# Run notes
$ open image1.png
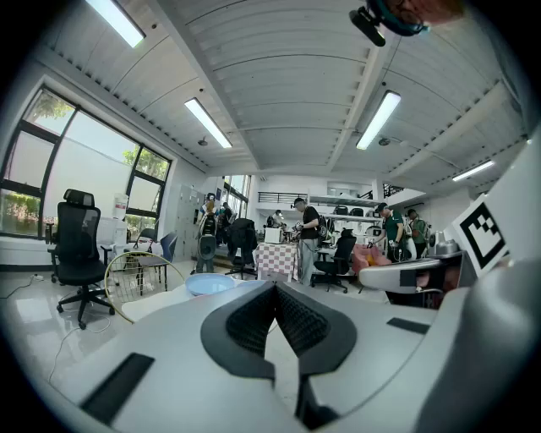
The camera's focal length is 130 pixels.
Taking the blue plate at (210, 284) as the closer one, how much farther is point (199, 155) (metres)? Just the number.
2.59
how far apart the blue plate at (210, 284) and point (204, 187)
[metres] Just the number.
4.21
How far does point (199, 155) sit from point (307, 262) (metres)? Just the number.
3.92
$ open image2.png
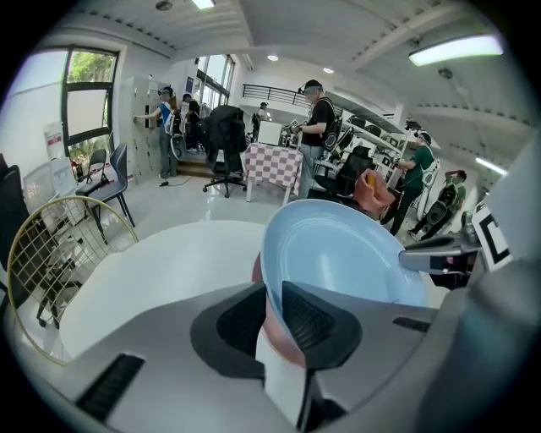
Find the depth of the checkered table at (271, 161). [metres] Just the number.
1.40
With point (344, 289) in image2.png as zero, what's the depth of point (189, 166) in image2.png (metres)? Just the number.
2.06
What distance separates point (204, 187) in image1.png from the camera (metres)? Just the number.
4.00
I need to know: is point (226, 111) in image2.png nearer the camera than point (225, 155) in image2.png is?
Yes.
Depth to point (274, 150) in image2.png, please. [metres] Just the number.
1.33
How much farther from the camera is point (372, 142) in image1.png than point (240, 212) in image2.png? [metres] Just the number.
0.50
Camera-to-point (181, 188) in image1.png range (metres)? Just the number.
2.60
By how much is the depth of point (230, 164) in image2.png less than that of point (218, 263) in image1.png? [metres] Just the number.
1.30
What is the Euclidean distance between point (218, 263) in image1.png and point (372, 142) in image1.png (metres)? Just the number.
4.32
